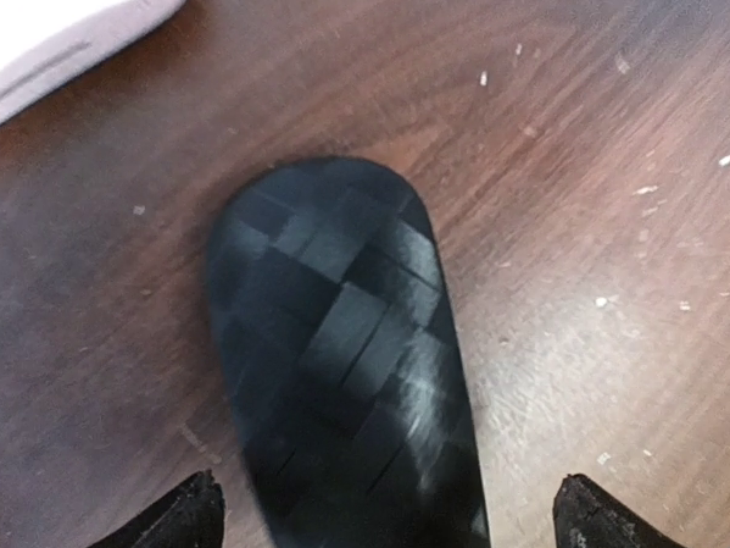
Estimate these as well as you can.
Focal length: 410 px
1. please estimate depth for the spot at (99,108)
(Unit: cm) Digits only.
13.1
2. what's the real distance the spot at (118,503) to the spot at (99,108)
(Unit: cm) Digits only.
15.5
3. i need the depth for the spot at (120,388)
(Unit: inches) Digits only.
5.0
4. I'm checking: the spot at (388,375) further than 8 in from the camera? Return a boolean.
False
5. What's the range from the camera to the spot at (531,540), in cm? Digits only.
12.6
